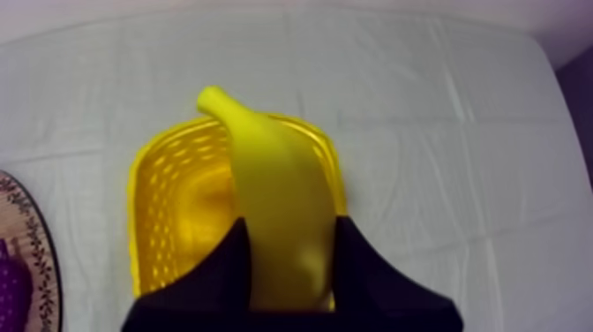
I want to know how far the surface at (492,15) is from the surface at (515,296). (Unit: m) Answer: 0.482 meters.
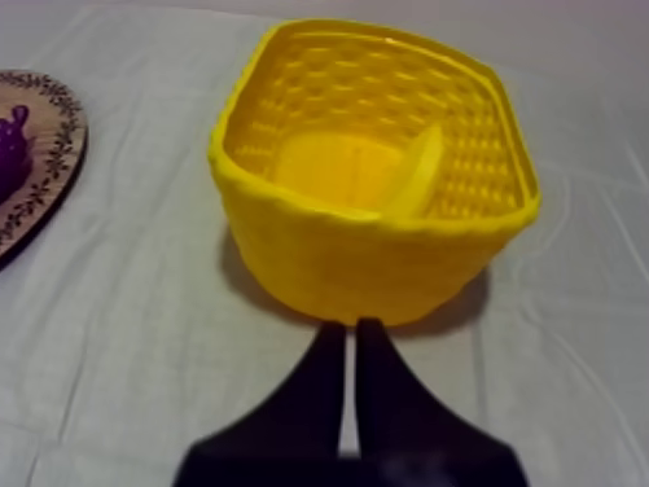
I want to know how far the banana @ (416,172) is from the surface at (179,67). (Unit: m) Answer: 0.270 meters.
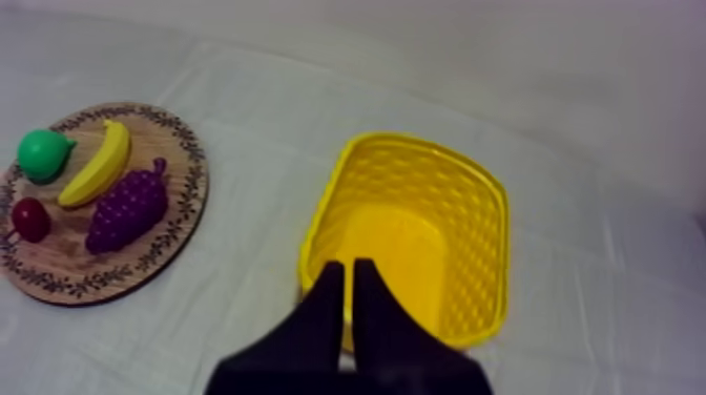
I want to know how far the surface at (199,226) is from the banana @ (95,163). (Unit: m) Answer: 0.154 meters.
